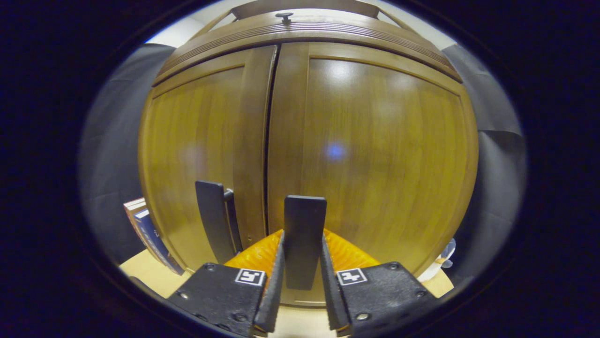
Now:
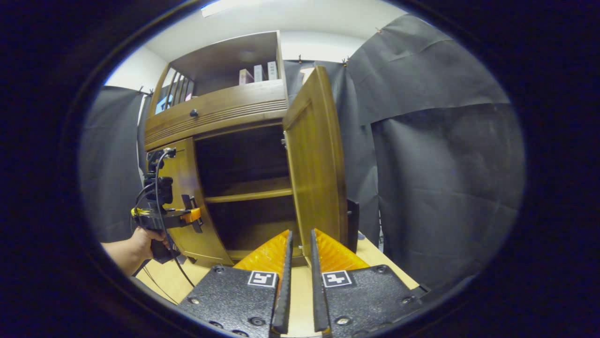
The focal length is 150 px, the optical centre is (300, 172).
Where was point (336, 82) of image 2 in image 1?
hidden
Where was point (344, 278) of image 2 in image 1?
on the gripper
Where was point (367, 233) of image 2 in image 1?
hidden
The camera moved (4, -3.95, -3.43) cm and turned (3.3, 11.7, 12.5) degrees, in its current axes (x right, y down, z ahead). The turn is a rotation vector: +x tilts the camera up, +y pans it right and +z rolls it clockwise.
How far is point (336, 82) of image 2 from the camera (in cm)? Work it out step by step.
Match in image 1: hidden, so can't triangulate
Estimated depth: about 91.9 cm
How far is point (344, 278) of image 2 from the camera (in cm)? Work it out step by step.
Match in image 1: it moves with the camera, so can't triangulate
Estimated depth: about 5.8 cm
